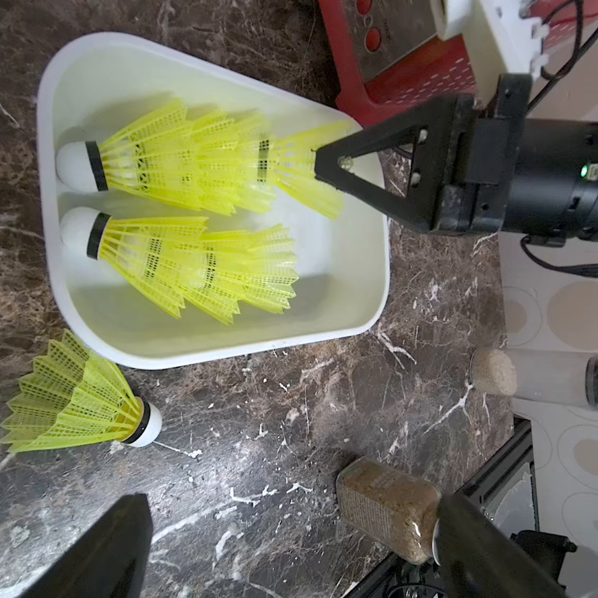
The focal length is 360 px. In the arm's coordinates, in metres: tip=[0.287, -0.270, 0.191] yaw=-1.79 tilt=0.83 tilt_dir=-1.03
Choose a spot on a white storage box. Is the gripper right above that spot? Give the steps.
White storage box: at (111, 77)
Spot straight below the gripper: (135, 411)
Gap right in the image ≈ -0.021 m
Gap up in the image ≈ 0.181 m
Image right, in the arm's axes = (cos(yaw), sin(yaw)) = (cos(-1.79), sin(-1.79)) = (-0.217, -0.976)
Image up, in the arm's axes = (-sin(yaw), cos(yaw)) = (0.976, -0.217)
Move = gap right × image right + gap up × image up = -0.021 × (-0.217, -0.976) + 0.181 × (0.976, -0.217) = (0.181, -0.019) m
Target = tip + move = (0.287, -0.270) + (0.181, -0.019) = (0.468, -0.289) m
Distance to move = √(0.181² + (-0.019)²) = 0.182 m
Lined up (within 0.02 m)? 0.182 ≥ 0.02, so no
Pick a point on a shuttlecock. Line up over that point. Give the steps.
Shuttlecock: at (76, 405)
Spot straight below the gripper: (135, 411)
Gap right in the image ≈ -0.035 m
Gap up in the image ≈ 0.012 m
Image right, in the arm's axes = (cos(yaw), sin(yaw)) = (cos(-1.79), sin(-1.79)) = (-0.217, -0.976)
Image up, in the arm's axes = (-sin(yaw), cos(yaw)) = (0.976, -0.217)
Move = gap right × image right + gap up × image up = -0.035 × (-0.217, -0.976) + 0.012 × (0.976, -0.217) = (0.019, 0.032) m
Target = tip + move = (0.287, -0.270) + (0.019, 0.032) = (0.306, -0.238) m
Distance to move = √(0.019² + 0.032²) = 0.037 m
Lined up to begin with (within 0.02 m)? 0.037 ≥ 0.02, so no
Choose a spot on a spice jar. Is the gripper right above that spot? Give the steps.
Spice jar: at (386, 502)
Spot straight below the gripper: (135, 411)
Gap right in the image ≈ 0.198 m
Gap up in the image ≈ -0.093 m
Image right, in the arm's axes = (cos(yaw), sin(yaw)) = (cos(-1.79), sin(-1.79)) = (-0.217, -0.976)
Image up, in the arm's axes = (-sin(yaw), cos(yaw)) = (0.976, -0.217)
Move = gap right × image right + gap up × image up = 0.198 × (-0.217, -0.976) + (-0.093) × (0.976, -0.217) = (-0.134, -0.173) m
Target = tip + move = (0.287, -0.270) + (-0.134, -0.173) = (0.153, -0.443) m
Distance to move = √((-0.134)² + (-0.173)²) = 0.219 m
Lined up (within 0.02 m)? 0.219 ≥ 0.02, so no
